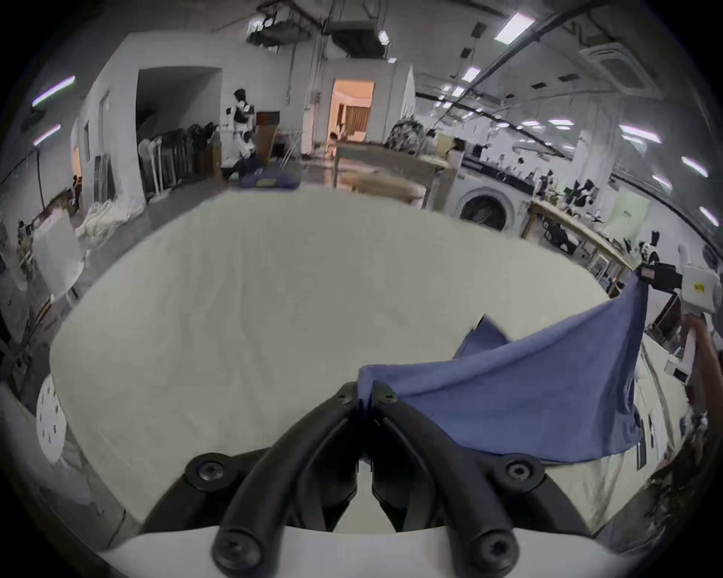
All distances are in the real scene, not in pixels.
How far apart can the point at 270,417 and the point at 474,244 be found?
75.9 centimetres

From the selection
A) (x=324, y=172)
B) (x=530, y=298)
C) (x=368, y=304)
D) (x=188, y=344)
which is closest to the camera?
(x=188, y=344)

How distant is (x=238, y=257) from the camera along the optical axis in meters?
0.416

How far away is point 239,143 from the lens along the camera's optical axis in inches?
99.66

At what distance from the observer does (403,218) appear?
0.730 meters

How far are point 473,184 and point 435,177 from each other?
1.067 ft

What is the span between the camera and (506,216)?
48.90 inches

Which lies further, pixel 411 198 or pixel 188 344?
pixel 411 198

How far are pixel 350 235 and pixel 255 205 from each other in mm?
361

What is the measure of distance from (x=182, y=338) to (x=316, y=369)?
8.90 inches

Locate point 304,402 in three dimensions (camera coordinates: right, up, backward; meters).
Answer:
(-0.072, -0.143, -0.241)

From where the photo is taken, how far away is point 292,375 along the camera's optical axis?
0.863 ft

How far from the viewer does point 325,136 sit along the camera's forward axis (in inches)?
203.19

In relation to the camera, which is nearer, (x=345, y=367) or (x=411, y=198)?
(x=345, y=367)

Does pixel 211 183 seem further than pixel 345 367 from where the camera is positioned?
Yes

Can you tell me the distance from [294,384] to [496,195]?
1.542 meters

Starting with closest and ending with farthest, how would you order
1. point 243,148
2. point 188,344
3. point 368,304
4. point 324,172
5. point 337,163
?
point 188,344 → point 368,304 → point 337,163 → point 243,148 → point 324,172

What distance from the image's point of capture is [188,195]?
2.372 metres

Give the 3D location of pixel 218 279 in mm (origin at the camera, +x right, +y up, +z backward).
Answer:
(-279, 20, -359)

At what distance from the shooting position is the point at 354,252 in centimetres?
49.8

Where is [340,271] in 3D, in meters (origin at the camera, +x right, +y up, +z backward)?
(-0.042, 0.037, -0.436)

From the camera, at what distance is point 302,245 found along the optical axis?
0.486 metres

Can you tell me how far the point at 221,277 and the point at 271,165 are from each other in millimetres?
4520
